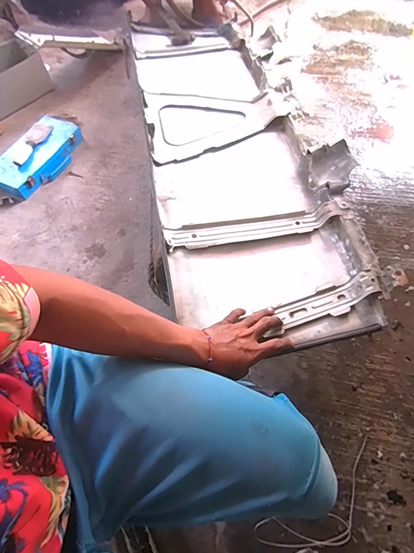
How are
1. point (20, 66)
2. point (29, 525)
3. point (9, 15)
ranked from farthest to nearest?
point (9, 15) → point (20, 66) → point (29, 525)

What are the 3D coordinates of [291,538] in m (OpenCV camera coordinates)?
(0.157, 0.487, 0.609)

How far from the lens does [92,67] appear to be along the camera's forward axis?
1395mm

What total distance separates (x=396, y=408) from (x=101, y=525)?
24.63 inches

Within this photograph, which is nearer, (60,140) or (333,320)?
(333,320)

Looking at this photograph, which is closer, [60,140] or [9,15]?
[60,140]

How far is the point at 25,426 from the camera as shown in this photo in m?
0.34

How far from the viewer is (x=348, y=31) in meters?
1.56

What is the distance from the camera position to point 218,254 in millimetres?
683

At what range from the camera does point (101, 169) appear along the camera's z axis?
107.6cm

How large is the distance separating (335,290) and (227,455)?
38.4cm

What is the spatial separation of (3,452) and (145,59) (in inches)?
47.55

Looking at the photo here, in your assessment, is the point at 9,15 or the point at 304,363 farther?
the point at 9,15

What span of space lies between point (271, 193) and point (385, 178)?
0.51 meters

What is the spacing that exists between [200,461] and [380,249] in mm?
783

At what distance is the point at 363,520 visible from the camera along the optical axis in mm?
617

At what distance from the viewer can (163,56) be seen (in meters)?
1.15

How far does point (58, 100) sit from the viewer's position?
1281 millimetres

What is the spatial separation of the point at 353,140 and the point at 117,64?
40.49 inches

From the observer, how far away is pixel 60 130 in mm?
1104

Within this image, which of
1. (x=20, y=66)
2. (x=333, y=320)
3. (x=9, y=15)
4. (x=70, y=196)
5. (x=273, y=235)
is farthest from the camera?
(x=9, y=15)

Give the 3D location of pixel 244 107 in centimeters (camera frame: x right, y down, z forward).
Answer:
(11.2, -50.0, 97.3)

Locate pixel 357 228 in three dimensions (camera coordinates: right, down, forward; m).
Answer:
(0.311, -0.098, 0.677)
